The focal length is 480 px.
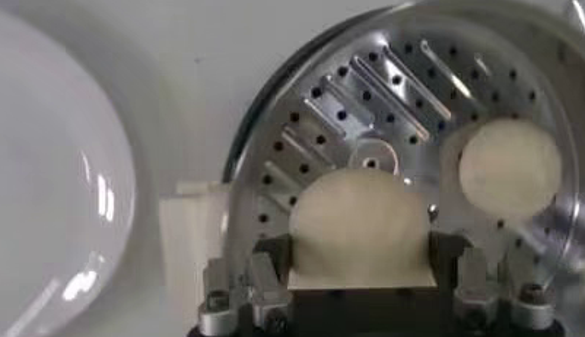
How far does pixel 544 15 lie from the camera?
27.0 centimetres

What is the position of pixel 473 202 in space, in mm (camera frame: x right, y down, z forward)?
(136, 25, 350)

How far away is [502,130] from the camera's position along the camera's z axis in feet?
1.102

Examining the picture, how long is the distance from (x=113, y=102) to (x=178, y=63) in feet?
0.228

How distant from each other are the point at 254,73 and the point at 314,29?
0.073 metres

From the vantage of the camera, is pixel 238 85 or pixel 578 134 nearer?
pixel 578 134

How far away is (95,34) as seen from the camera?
17.61 inches

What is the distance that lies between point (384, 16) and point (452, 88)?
0.109 m

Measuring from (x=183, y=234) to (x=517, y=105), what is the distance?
0.259 m

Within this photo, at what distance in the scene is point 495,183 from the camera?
33.1cm

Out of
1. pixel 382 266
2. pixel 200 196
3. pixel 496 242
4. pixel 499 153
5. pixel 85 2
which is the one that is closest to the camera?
pixel 382 266

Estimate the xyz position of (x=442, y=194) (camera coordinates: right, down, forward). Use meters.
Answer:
(0.116, 0.020, 0.362)

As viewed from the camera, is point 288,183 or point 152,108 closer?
point 288,183

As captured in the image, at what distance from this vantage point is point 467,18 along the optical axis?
0.307 metres

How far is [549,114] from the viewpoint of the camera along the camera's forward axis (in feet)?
1.165

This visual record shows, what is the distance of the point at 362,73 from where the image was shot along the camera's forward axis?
33.7cm

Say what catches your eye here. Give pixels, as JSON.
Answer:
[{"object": "held baozi", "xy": [359, 223]}]

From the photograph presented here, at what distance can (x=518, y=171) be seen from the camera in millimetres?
323
